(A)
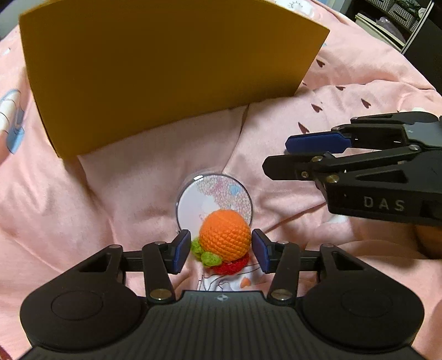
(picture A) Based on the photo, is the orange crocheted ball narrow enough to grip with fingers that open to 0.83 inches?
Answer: No
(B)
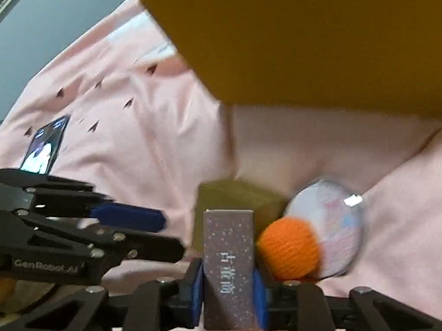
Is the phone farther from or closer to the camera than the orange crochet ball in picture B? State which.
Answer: Farther
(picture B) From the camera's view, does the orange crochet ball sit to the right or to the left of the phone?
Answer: Right
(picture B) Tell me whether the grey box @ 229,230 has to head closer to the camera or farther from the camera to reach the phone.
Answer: Farther
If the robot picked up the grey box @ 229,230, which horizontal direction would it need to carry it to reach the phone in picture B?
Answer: Left
